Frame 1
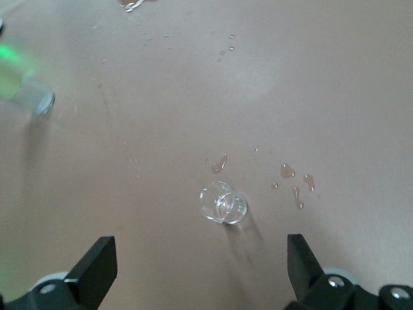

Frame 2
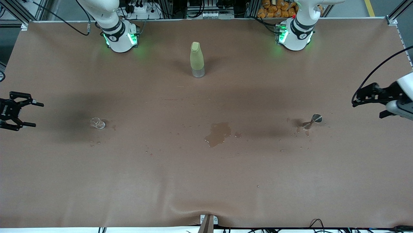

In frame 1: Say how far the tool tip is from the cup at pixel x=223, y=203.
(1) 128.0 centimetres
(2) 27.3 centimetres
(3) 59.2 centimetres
(2) 27.3 centimetres

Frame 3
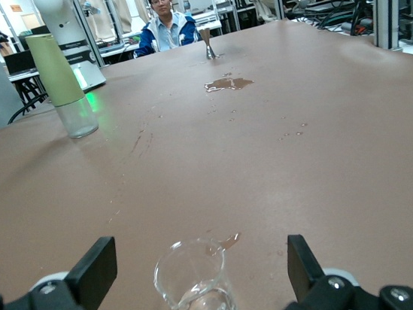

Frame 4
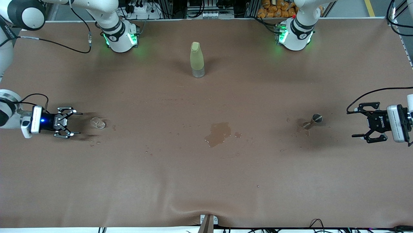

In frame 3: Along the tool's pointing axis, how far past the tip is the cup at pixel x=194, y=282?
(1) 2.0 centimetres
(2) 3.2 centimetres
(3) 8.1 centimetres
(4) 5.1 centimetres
(3) 8.1 centimetres

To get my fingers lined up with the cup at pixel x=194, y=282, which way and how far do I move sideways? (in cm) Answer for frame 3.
1.3 centimetres left.

